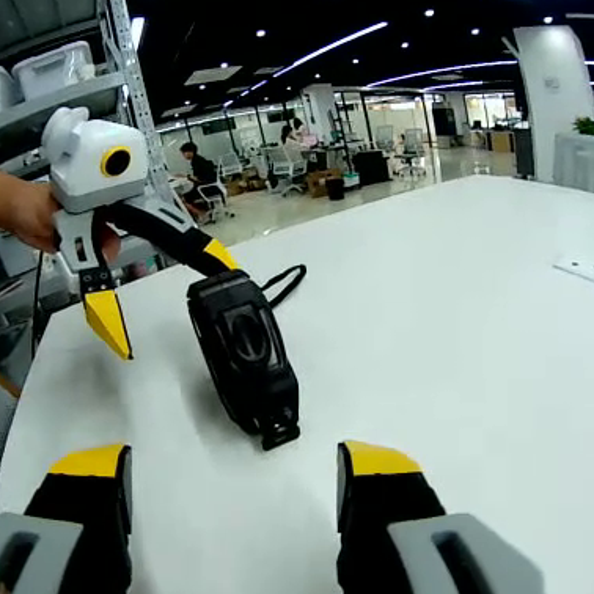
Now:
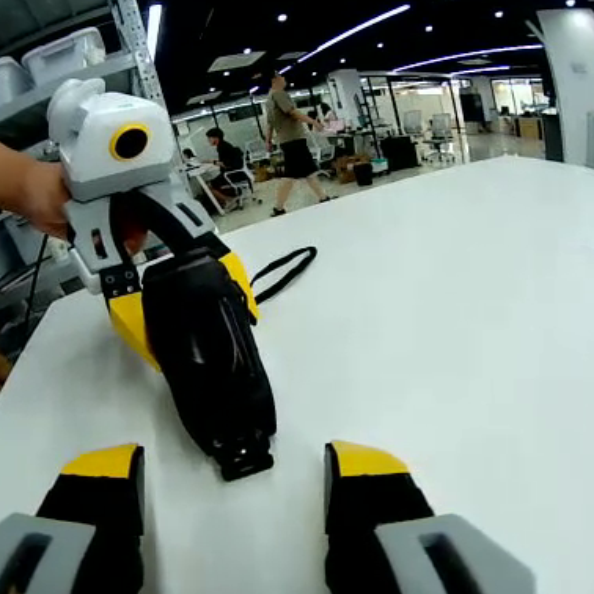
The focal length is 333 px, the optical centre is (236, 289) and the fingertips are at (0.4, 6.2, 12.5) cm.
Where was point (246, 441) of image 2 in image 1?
[277, 418]
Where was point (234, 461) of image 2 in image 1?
[273, 433]
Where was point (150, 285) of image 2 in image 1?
[197, 299]
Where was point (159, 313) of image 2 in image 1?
[205, 320]
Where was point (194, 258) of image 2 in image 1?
[232, 278]
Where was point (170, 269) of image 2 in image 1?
[213, 287]
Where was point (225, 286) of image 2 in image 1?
[259, 300]
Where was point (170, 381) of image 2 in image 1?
[214, 375]
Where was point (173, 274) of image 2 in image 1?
[218, 291]
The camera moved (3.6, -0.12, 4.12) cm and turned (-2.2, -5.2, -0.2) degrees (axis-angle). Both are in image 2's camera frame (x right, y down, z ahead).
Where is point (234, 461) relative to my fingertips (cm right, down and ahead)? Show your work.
Same point in image 1: (273, 433)
Lens distortion: noticeable, but triangulation still works here
Corrected for the turn = (273, 433) rotated by (2.2, 5.2, 0.2) degrees = (303, 420)
Disparity in x = 303 − 234 = 69 px
Pixels from centre = 303 − 236 = 67 px
Depth = (focal length × move right − pixels from centre × move ahead) / disparity = (333 × 3.6 − 67 × 4.12) / 69 = (1198.8 − 276.04) / 69 = 922.76 / 69 = 13.4 cm
Right of the camera ≈ 0.0 cm
Down from the camera ≈ 7.6 cm
Offset = (right, down, depth) − fingertips = (0.0, 7.6, 13.4) − (0.4, 6.2, 12.5) = (-0.4, 1.4, 0.9) cm
Between the fingers? maybe
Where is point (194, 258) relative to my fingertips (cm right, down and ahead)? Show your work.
Same point in image 1: (232, 278)
Lens distortion: small
Corrected for the turn = (232, 278) rotated by (2.2, 5.2, 0.2) degrees = (262, 265)
Disparity in x = 262 − 194 = 68 px
Pixels from centre = 262 − 236 = 26 px
Depth = (focal length × move right − pixels from centre × move ahead) / disparity = (333 × 3.6 − 26 × 4.12) / 68 = (1198.8 − 107.12) / 68 = 1091.68 / 68 = 16.1 cm
Right of the camera = (x − centre x) × depth / focal length = (194 − 236) × 16.1 / 333 = -2.0 cm
Down from the camera = (y − centre y) × depth / focal length = (258 − 289) × 16.1 / 333 = -1.5 cm
Offset = (right, down, depth) − fingertips = (-2.0, -1.5, 16.1) − (0.4, 6.2, 12.5) = (-2.4, -7.7, 3.6) cm
Between the fingers? no
